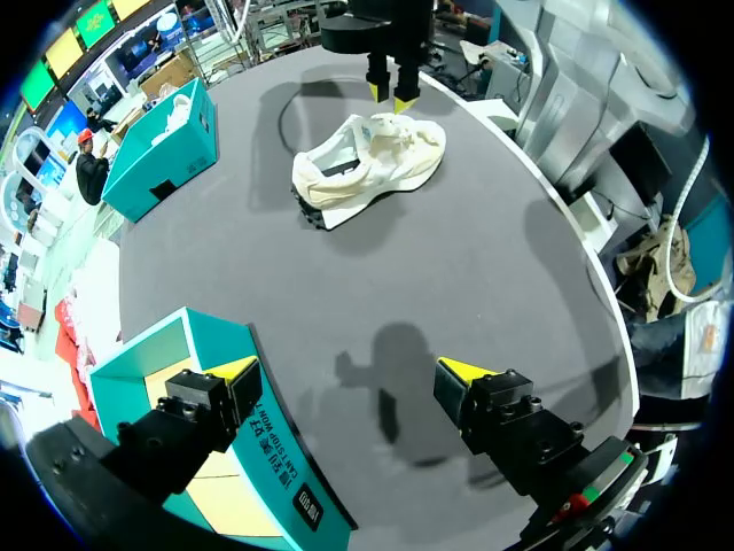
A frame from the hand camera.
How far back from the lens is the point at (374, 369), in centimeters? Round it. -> Around 30 cm.
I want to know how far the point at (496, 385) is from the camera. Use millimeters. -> The camera is 68 mm from the point at (496, 385).
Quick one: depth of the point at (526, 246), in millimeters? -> 339 mm or so.
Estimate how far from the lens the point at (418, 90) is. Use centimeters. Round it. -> The camera is 22 cm from the point at (418, 90).
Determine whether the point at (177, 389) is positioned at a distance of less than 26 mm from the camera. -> no
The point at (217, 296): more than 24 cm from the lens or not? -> yes
